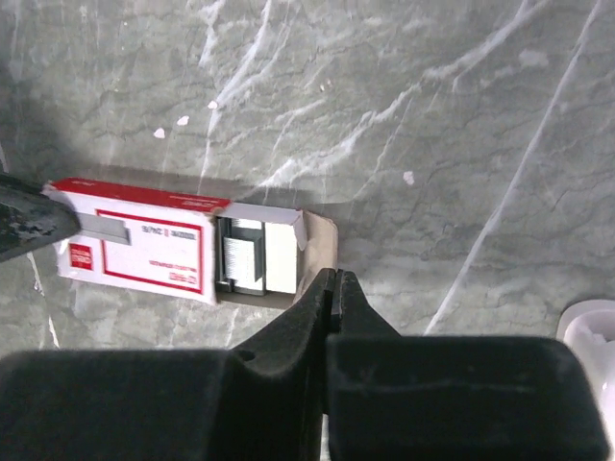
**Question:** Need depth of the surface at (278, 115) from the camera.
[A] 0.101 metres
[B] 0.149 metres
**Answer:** B

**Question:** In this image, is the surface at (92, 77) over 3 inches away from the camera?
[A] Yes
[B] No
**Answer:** A

